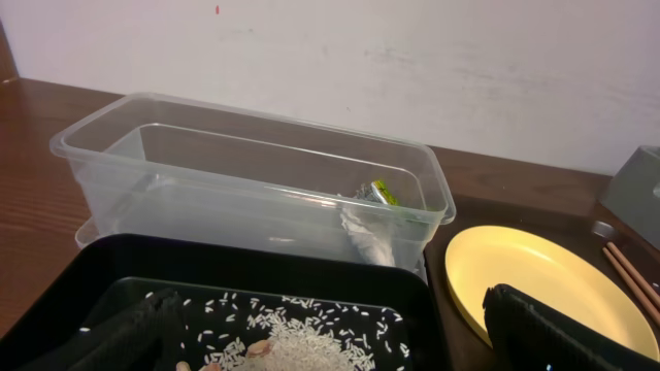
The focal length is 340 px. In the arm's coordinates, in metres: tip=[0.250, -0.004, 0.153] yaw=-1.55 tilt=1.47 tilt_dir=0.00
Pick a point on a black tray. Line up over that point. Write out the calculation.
Black tray: pixel (129, 264)
Where the gripper would land: below the picture
Error right in the picture ≈ -0.138 m
Error up in the picture ≈ 0.132 m
Picture right, in the arm's axes = (cos(yaw), sin(yaw)) = (cos(-1.55), sin(-1.55)) = (0.021, -1.000)
Picture up, in the arm's axes = (-sin(yaw), cos(yaw)) = (1.000, 0.021)
Move = error right × picture right + error up × picture up = -0.138 × (0.021, -1.000) + 0.132 × (1.000, 0.021) = (0.129, 0.141) m
Goal = tip + move = (0.250, -0.004) + (0.129, 0.141) = (0.379, 0.137) m
Distance to move = √(0.129² + 0.141²) = 0.191 m
Lined up already (within 0.02 m)? 0.191 ≥ 0.02, so no
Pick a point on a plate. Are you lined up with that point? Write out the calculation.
Plate: pixel (496, 256)
Where the gripper would land: below the picture
Error right in the picture ≈ 0.216 m
Error up in the picture ≈ 0.213 m
Picture right, in the arm's axes = (cos(yaw), sin(yaw)) = (cos(-1.55), sin(-1.55)) = (0.021, -1.000)
Picture up, in the arm's axes = (-sin(yaw), cos(yaw)) = (1.000, 0.021)
Move = error right × picture right + error up × picture up = 0.216 × (0.021, -1.000) + 0.213 × (1.000, 0.021) = (0.218, -0.212) m
Goal = tip + move = (0.250, -0.004) + (0.218, -0.212) = (0.468, -0.216) m
Distance to move = √(0.218² + (-0.212)²) = 0.304 m
Lined up (within 0.02 m)? 0.304 ≥ 0.02, so no
